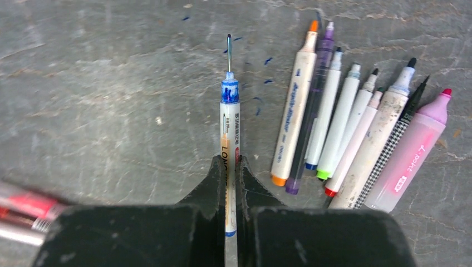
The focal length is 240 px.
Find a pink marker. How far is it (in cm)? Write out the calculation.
Location: (423, 132)
Edges: (399, 142), (425, 157)
Apparent span = √((425 − 399)² + (157 − 142)²) = 30 px
Actual span ≈ 2.1 cm
Distance = focal length × actual span ÷ apparent span = 240 × 2.1 ÷ 30 = 16.8 cm
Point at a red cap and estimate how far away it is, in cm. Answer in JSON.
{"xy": [328, 192], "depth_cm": 18.2}
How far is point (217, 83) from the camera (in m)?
0.16
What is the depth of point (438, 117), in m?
0.17
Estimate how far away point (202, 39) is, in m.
0.15
